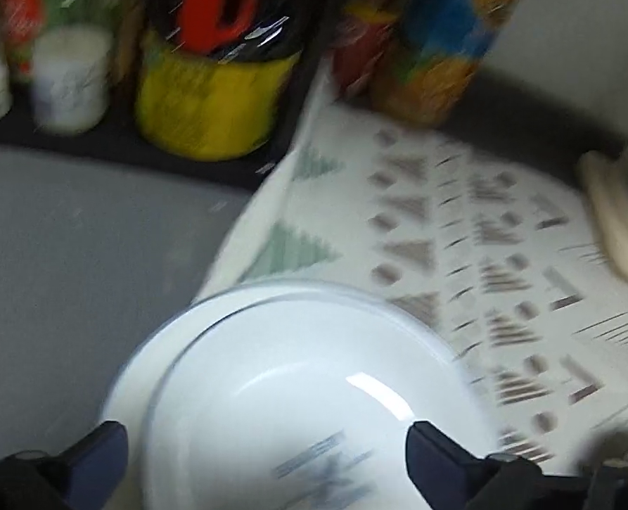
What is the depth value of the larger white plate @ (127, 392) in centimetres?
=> 22.4 centimetres
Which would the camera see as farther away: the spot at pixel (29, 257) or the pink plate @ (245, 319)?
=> not in this picture
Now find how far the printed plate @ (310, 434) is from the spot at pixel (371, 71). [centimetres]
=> 32.2 centimetres
